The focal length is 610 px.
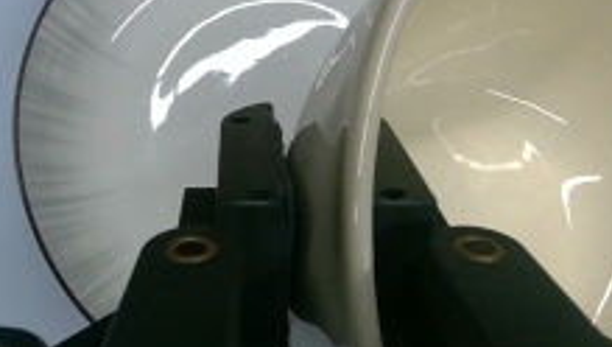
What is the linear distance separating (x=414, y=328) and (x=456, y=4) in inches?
3.46

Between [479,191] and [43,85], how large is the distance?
13.6 cm

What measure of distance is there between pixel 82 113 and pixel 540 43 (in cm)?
14.1

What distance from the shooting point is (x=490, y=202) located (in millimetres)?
169

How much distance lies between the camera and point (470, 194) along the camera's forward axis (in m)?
0.168

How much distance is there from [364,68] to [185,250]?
0.034 m

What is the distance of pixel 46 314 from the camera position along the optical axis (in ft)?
0.653

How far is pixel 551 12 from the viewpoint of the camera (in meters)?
0.151

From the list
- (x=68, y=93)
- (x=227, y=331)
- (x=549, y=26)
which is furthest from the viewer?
(x=68, y=93)

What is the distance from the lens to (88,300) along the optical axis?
176 mm

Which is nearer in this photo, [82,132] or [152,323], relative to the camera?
[152,323]

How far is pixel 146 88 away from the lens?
0.699ft

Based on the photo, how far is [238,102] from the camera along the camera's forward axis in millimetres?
221

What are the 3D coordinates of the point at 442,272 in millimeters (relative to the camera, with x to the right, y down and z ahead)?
(16, 12, 73)

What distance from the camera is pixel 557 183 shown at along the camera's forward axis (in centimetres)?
17.1

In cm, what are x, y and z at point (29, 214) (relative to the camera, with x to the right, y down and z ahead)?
(-8.3, 1.2, 17.5)

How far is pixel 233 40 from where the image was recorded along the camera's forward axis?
8.78 inches

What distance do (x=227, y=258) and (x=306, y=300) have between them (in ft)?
0.066

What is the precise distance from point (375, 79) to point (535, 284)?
1.27 inches

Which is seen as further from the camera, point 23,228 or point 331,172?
point 23,228

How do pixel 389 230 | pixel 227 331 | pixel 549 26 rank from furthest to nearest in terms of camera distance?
1. pixel 549 26
2. pixel 389 230
3. pixel 227 331

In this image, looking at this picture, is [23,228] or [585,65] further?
[23,228]

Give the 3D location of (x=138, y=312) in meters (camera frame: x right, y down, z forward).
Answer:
(-0.018, 0.015, 0.065)
